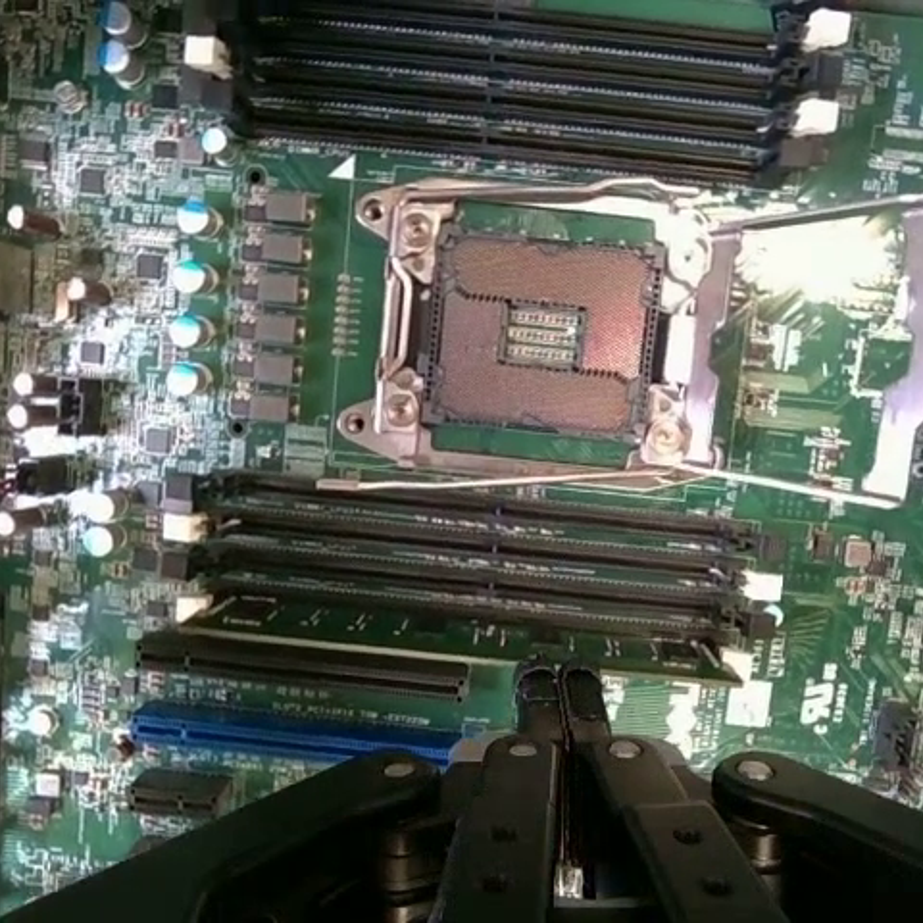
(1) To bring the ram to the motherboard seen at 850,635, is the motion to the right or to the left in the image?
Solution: Right
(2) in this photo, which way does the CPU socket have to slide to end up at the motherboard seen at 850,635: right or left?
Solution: Right
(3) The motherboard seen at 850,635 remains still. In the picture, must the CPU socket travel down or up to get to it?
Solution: Down
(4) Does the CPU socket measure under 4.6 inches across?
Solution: Yep
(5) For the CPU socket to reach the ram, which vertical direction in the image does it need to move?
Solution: Down
